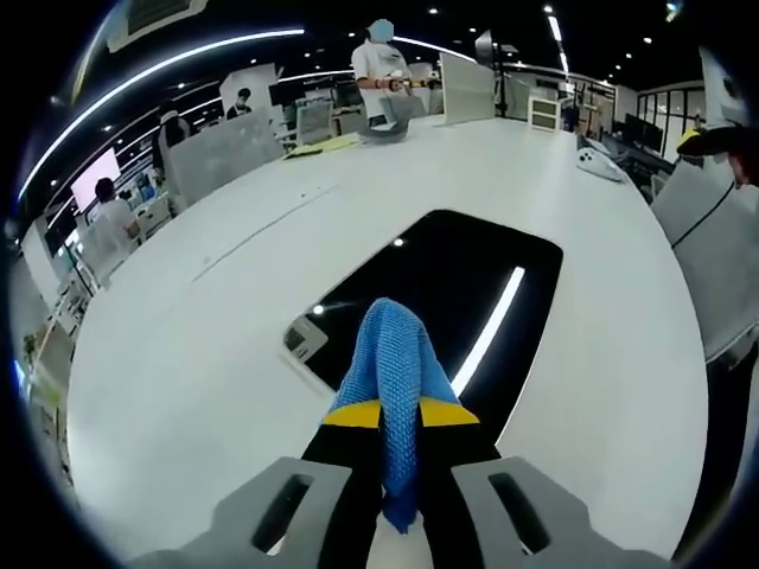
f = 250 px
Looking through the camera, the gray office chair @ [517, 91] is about 135cm away.
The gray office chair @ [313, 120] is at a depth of 205cm.
